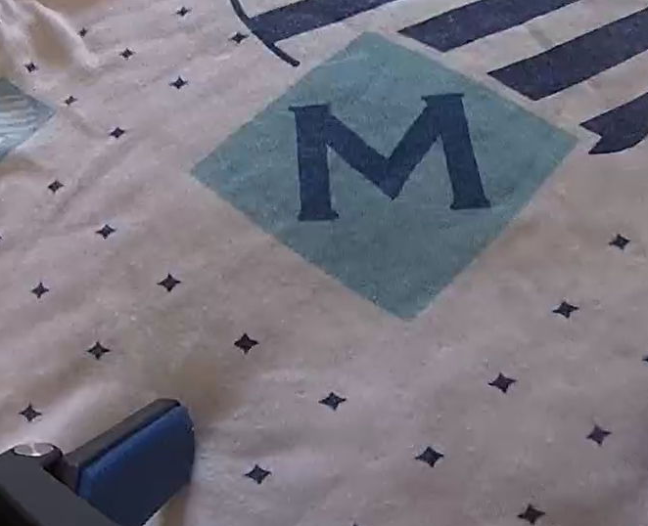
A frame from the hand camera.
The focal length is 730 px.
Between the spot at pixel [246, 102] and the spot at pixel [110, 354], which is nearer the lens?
The spot at pixel [110, 354]
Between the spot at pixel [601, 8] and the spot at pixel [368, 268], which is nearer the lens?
The spot at pixel [368, 268]
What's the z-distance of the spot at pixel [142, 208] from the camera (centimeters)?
18.0 cm
